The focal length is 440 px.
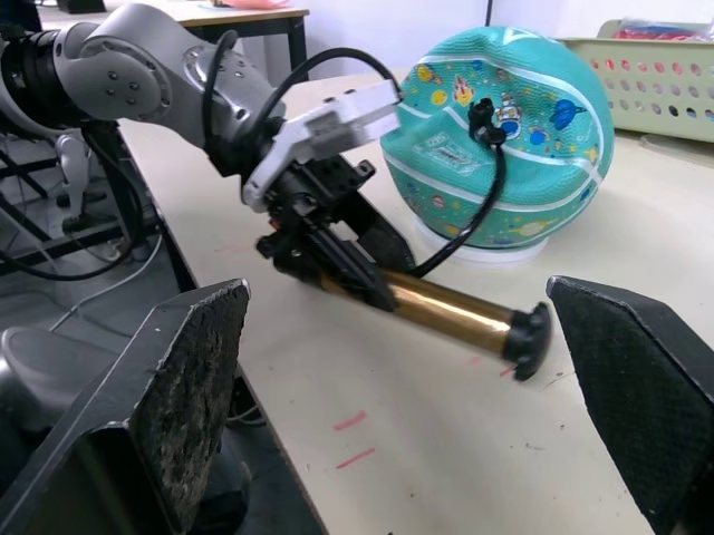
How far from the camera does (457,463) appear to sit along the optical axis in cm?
21.6

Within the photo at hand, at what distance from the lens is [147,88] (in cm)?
25.7

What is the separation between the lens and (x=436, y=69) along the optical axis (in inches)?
13.74

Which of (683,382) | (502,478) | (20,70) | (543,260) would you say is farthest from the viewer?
(543,260)

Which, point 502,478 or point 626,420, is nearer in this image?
point 626,420

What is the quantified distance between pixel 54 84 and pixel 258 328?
0.650 ft

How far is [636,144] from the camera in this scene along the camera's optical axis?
543mm

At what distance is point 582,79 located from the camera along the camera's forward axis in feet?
0.94

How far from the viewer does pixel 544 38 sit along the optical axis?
30.4 cm

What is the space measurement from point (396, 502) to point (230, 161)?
207mm

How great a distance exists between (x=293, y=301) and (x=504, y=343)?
0.475ft

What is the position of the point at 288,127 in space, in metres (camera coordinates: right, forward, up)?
(-0.038, 0.236, 0.075)

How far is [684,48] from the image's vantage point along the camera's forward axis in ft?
1.57

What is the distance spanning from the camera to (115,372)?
0.203 feet

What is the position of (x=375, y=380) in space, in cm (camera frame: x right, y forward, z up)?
(1.0, 26.0, -6.8)

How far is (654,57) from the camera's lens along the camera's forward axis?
1.636 feet

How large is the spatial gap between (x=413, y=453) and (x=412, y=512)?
3.0 centimetres

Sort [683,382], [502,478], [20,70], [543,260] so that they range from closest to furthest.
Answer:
1. [683,382]
2. [502,478]
3. [20,70]
4. [543,260]

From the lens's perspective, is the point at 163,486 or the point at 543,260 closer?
the point at 163,486

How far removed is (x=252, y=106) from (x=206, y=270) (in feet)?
0.47

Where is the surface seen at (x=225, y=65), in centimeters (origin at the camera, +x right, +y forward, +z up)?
(-8.0, 26.2, 12.1)

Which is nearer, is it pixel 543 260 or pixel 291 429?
pixel 291 429

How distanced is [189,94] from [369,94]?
0.11 metres
